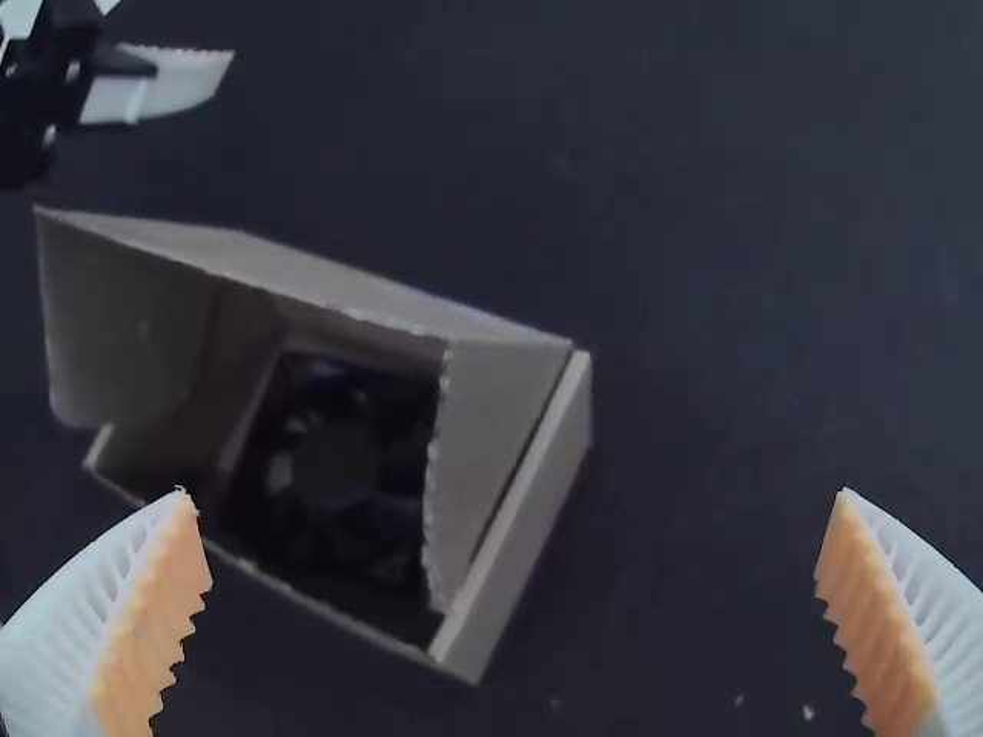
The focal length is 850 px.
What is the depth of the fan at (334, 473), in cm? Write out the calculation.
True size ≈ 9.4 cm
Endpoints: (319, 573), (351, 371)
Apparent size = sqrt((351 - 319)^2 + (573 - 371)^2) = 205 px
Depth = focal length * true size / apparent size = 850 * 9.4 / 205 = 39.0 cm
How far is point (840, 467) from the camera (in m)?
0.376
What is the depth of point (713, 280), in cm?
42.9
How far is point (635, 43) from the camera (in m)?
0.518
